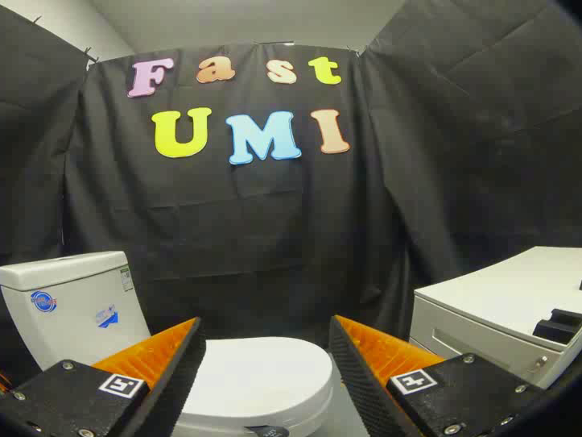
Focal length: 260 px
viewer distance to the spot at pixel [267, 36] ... 94.5 inches
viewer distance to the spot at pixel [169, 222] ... 44.9 inches
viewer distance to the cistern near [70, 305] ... 13.6 inches
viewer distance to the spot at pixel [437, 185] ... 38.9 inches
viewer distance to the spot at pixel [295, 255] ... 48.6 inches
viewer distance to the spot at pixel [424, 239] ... 40.5 inches
